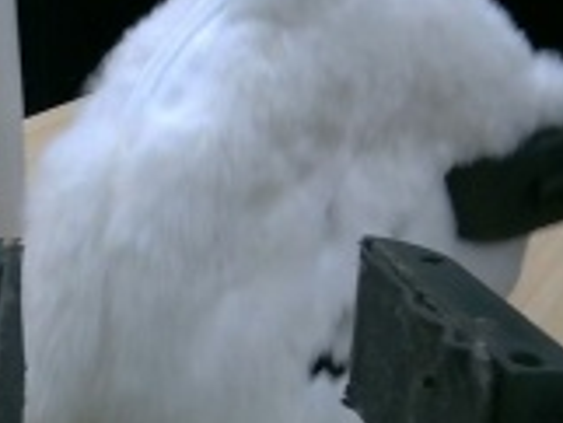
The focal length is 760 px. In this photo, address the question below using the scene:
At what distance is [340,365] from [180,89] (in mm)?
68

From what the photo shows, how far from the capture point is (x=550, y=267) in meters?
0.484

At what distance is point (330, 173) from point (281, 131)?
17mm

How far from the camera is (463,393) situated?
83 mm

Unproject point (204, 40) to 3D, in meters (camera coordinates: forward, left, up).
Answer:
(0.158, 0.016, 0.035)

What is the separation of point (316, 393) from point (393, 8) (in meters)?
0.083

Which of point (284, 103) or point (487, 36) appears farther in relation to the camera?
point (487, 36)

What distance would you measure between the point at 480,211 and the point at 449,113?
1.00 inches

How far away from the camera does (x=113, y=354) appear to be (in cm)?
14.4

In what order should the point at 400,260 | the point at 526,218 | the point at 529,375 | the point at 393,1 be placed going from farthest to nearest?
the point at 526,218
the point at 393,1
the point at 400,260
the point at 529,375

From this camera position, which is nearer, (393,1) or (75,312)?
(75,312)

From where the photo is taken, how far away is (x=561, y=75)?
201 millimetres

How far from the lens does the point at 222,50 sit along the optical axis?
157 mm

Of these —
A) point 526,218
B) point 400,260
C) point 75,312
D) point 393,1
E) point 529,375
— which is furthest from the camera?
point 526,218

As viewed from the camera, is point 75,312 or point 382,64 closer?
point 75,312

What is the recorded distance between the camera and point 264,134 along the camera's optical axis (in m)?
0.156

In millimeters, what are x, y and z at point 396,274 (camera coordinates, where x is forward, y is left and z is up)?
(104, -14, -8)

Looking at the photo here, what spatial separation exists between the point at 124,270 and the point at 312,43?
0.062m

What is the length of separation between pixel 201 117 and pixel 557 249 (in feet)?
1.299

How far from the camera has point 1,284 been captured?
0.293 feet

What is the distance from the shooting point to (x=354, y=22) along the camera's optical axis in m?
0.167

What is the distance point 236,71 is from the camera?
6.13 inches

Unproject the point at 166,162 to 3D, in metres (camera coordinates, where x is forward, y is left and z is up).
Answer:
(0.148, 0.023, 0.010)
